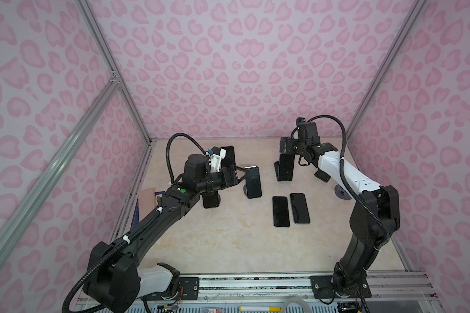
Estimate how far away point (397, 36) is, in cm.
84.1
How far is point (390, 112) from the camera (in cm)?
93.9
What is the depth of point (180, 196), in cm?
57.4
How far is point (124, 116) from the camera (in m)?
1.025
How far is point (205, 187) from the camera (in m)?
0.657
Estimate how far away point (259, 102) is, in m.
1.085
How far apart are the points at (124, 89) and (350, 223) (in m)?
1.050
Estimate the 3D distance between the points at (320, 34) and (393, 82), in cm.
39.1
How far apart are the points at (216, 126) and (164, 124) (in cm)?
28.9
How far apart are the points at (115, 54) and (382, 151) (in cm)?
129.0
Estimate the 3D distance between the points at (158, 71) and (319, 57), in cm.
71.8
